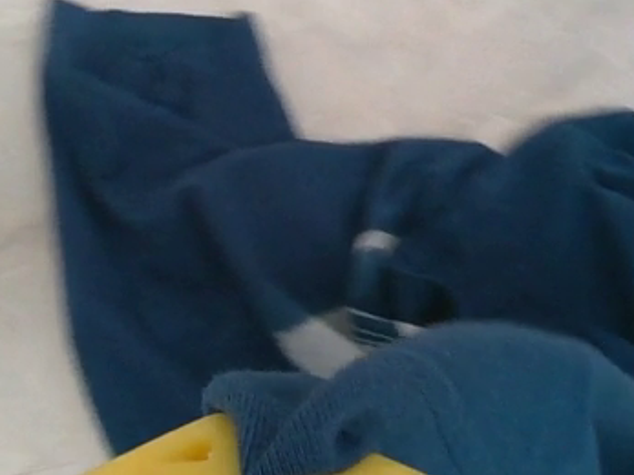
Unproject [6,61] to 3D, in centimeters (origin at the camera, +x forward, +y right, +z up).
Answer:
(39.1, -17.9, 10.1)

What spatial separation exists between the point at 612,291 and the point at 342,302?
144mm

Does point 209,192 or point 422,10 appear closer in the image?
point 209,192

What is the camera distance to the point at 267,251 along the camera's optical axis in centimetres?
35.8

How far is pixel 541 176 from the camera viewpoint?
16.19 inches

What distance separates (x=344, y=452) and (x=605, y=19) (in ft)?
1.629

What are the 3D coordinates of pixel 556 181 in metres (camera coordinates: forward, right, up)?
(0.406, 0.130, 0.031)

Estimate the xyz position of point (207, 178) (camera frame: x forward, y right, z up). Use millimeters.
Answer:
(358, -55, 30)

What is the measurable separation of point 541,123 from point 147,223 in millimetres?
248

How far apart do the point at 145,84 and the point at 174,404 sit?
17.9cm

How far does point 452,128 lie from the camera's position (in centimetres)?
44.3

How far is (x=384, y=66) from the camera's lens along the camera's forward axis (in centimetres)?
44.8

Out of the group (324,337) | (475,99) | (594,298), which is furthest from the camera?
(475,99)

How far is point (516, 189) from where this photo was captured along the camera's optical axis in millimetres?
414

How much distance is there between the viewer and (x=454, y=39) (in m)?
0.468

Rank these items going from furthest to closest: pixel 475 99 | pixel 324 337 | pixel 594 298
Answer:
pixel 475 99 > pixel 594 298 > pixel 324 337

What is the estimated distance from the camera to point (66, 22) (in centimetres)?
39.3

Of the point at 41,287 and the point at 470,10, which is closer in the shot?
the point at 41,287

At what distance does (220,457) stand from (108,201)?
0.983ft

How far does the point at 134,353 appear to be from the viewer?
335 mm

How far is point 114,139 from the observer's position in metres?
0.375

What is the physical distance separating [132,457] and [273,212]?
291 millimetres

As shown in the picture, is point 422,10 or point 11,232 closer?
point 11,232
